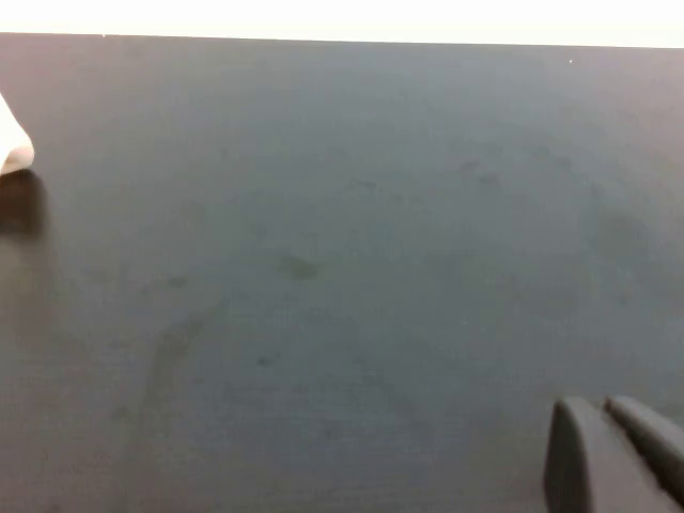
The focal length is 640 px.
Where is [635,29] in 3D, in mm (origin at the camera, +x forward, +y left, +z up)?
(506, -236, 183)

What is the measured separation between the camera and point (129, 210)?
300 millimetres

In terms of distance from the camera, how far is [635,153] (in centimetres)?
37.5

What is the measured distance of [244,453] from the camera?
21.2 centimetres

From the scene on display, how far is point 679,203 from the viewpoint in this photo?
1.116 feet

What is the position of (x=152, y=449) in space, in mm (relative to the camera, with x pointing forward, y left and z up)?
(211, 59, -61)

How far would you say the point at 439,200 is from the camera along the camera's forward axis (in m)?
0.324

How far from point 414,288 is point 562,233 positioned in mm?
88

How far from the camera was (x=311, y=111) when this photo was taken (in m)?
0.380

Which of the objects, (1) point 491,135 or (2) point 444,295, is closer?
(2) point 444,295

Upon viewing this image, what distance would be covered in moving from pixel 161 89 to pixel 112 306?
0.177 metres

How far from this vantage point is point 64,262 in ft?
0.893

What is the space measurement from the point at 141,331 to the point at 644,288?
0.705ft

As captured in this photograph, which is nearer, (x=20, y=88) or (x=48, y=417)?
(x=48, y=417)

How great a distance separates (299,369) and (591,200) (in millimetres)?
189

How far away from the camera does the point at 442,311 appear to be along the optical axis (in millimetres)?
265

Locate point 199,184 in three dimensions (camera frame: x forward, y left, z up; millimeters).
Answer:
(319, 66, 39)

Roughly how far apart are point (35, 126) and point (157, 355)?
0.175 m

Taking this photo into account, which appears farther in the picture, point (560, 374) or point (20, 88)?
point (20, 88)

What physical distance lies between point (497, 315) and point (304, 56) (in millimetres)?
247

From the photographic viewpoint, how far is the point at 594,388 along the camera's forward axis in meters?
0.241
